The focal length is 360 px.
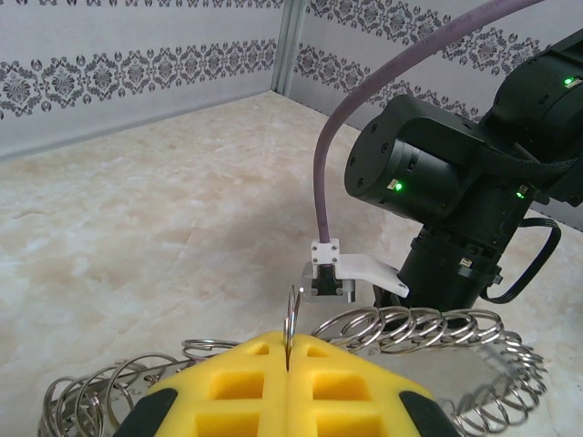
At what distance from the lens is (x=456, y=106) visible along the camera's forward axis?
70.8 centimetres

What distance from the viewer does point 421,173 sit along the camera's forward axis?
212mm

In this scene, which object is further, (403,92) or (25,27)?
(403,92)

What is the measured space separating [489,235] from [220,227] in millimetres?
294

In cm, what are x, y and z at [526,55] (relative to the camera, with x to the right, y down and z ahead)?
(41.7, -28.8, 61.2)

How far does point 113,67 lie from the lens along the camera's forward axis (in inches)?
21.86

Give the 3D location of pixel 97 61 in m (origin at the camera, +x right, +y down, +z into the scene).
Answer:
(-0.281, -0.240, 0.531)

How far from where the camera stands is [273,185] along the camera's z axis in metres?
0.53

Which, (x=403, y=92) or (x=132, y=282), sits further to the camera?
(x=403, y=92)

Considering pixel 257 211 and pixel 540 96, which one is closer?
pixel 540 96

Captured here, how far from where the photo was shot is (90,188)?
0.45m

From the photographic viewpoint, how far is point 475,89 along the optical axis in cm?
67.7

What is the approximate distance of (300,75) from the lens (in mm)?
885

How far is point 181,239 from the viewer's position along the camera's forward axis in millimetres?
407

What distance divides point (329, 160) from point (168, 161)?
270mm

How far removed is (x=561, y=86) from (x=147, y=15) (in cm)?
57.4

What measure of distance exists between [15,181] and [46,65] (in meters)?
0.17
